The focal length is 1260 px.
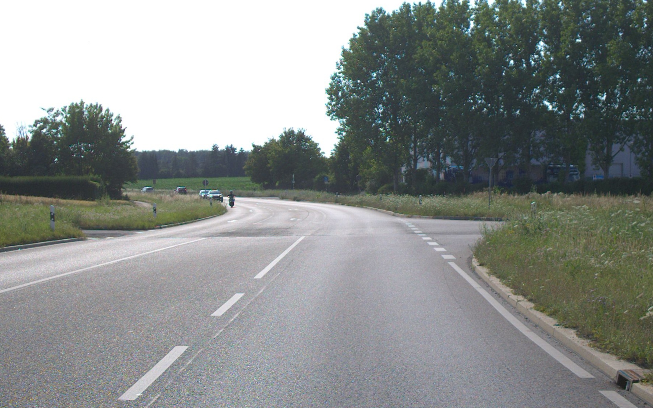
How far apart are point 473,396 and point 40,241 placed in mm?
26379

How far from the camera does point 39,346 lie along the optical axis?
39.5ft

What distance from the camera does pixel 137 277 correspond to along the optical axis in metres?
21.4

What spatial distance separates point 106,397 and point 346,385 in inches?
76.1

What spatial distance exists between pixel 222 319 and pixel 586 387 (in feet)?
18.7

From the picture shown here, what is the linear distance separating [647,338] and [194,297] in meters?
7.95

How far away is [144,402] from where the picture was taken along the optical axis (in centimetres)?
899

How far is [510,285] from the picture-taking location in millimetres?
18589

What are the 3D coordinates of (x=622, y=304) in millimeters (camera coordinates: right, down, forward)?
(3159, 1065, 13432)

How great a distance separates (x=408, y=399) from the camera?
9376 mm

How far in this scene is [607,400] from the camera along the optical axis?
30.4 ft

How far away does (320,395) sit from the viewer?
30.7 ft

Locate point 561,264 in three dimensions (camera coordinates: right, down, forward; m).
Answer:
(3.66, 0.95, 19.64)

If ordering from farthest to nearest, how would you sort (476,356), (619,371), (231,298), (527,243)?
(527,243), (231,298), (476,356), (619,371)

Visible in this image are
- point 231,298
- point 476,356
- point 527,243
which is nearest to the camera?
point 476,356

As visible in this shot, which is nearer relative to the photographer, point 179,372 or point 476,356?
point 179,372

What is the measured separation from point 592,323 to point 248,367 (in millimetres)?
3966

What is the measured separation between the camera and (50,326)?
1365 cm

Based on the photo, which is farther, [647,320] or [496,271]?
[496,271]

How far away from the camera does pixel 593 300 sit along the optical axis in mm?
14585

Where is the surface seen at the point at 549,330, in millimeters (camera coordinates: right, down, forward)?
(2444, 1383, 13826)

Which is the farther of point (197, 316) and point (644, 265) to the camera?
point (644, 265)

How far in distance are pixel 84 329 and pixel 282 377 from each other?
13.4 feet
